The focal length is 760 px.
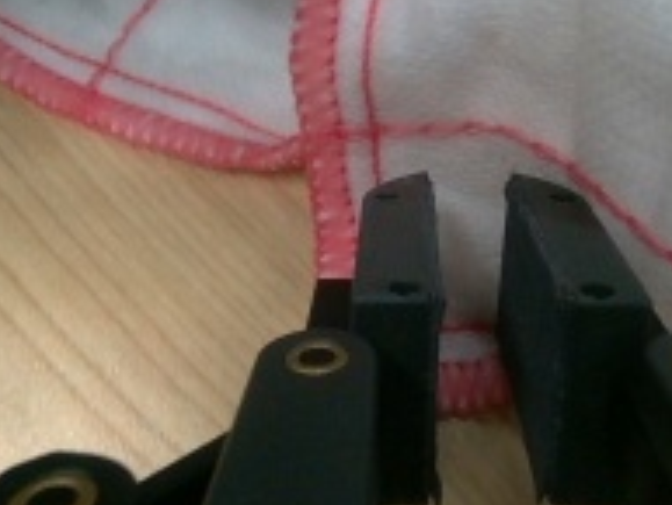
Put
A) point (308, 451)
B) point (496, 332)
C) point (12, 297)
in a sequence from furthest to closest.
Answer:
point (12, 297), point (496, 332), point (308, 451)

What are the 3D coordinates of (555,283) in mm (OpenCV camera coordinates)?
(22, 3, 74)

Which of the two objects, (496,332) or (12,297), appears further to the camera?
(12,297)

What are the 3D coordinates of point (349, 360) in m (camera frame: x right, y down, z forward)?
(0.001, 0.010, 0.068)

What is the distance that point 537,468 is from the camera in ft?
0.26

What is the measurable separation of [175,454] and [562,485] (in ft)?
0.18

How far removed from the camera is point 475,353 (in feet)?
0.31

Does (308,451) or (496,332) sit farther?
(496,332)

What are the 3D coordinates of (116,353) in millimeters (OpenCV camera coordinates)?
(-32, 15, 114)

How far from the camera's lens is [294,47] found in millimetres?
115

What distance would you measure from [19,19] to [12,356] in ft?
0.22

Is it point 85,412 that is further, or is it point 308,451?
point 85,412

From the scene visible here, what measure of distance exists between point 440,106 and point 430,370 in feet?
0.13

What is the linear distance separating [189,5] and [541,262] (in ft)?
0.28

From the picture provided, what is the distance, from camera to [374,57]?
0.11m

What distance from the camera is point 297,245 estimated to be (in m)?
0.12

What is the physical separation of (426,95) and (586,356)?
1.67 inches

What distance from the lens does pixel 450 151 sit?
101 mm

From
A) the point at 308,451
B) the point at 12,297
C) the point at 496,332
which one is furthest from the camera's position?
the point at 12,297

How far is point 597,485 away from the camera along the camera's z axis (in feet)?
0.25

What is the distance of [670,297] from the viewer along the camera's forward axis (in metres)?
0.09

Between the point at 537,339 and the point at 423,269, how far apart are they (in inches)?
0.58

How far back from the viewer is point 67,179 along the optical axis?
0.13m
